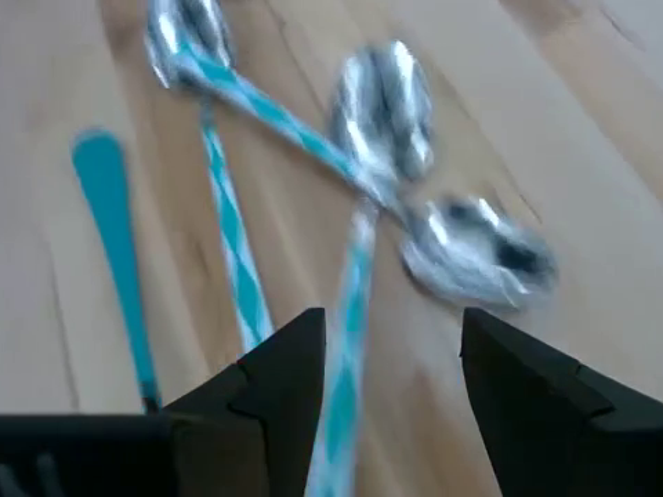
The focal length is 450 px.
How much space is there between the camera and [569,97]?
0.179 meters

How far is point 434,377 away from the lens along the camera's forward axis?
0.144 m

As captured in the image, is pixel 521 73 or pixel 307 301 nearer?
pixel 307 301

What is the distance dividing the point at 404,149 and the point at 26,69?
0.180 meters

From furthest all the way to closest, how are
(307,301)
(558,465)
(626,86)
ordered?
(626,86)
(307,301)
(558,465)

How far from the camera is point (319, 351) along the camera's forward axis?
0.300ft

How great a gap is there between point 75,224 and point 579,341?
0.189 metres

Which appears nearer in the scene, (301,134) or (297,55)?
(301,134)

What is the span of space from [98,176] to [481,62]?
0.167 metres

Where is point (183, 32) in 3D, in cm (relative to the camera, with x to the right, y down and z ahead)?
(-6.2, -9.1, 19.0)

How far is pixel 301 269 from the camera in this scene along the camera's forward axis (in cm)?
16.2

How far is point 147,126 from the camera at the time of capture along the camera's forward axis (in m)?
0.193

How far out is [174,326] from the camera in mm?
159

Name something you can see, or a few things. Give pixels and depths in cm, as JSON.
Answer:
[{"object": "striped handle", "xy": [350, 347], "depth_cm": 14.9}]

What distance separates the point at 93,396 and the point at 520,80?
0.202m

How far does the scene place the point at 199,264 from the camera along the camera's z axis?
167mm

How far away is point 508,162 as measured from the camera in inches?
6.73

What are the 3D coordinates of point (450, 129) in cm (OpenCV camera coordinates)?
(4.9, -4.8, 17.9)
